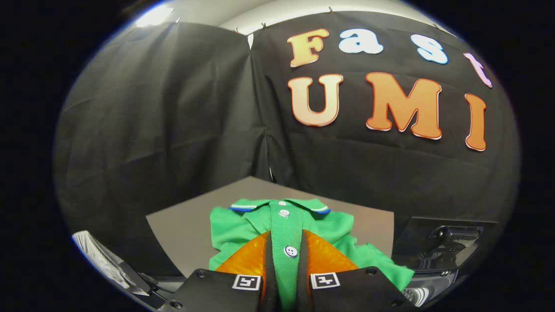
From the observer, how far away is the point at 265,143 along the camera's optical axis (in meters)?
1.187

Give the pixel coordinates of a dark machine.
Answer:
(442, 245)

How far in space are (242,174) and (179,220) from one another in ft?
2.619

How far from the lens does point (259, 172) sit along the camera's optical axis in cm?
117.3

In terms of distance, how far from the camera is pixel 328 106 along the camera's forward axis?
2.693 ft

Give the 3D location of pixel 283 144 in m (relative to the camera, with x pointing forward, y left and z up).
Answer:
(1.149, -0.040, 0.093)

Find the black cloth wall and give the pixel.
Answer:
(163, 122)

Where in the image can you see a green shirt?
[282,231]

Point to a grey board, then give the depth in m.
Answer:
[178,226], 0.231 m

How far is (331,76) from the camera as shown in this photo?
2.475ft

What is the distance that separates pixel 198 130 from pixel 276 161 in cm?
62.7

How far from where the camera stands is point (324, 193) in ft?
3.239

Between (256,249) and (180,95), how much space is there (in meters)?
0.877

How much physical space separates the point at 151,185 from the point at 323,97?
40.99 inches

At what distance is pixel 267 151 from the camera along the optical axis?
47.48 inches

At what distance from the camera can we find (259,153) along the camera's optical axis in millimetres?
1151

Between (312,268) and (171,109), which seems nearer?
(312,268)

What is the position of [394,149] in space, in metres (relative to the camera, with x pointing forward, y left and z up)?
(0.623, -0.553, 0.048)

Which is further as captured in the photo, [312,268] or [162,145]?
[162,145]

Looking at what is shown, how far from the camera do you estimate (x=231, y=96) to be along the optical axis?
919 mm
